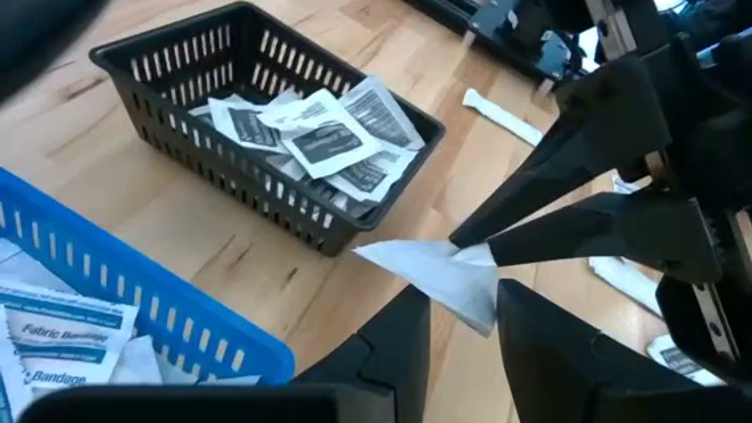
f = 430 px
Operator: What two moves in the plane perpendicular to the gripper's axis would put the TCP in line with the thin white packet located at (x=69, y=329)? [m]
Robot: left by 0.139 m, then down by 0.032 m
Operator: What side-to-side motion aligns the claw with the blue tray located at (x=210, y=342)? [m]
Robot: left by 0.089 m
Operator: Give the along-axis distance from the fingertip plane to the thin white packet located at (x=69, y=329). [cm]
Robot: 3.4 cm
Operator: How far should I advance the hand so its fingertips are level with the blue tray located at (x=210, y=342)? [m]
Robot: 0.034 m
